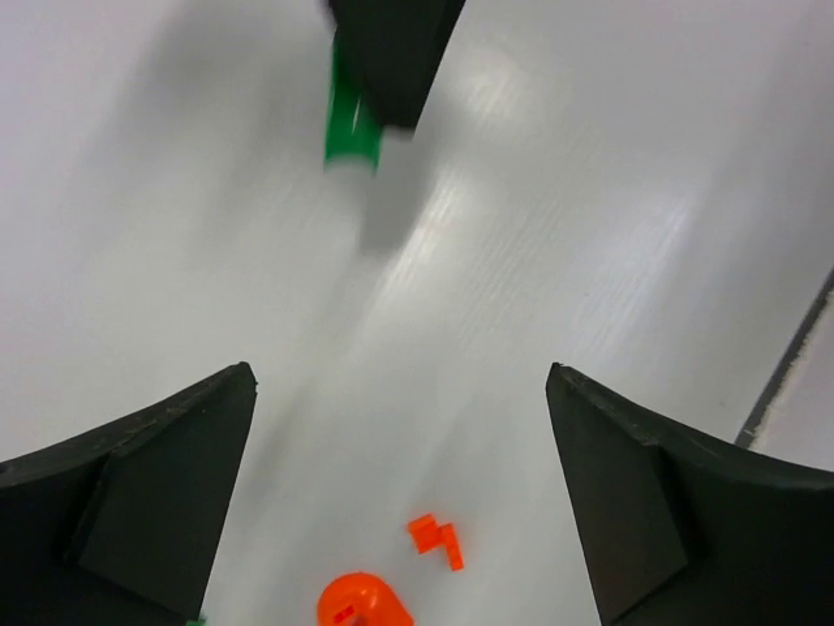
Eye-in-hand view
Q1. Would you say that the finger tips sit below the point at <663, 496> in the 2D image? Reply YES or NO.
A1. NO

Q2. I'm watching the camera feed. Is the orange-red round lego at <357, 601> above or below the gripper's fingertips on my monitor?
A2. below

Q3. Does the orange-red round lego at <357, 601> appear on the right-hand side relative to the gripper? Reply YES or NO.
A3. NO

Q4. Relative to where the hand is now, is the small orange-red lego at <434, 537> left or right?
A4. right

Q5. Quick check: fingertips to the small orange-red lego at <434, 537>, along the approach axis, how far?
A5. 0.8 cm

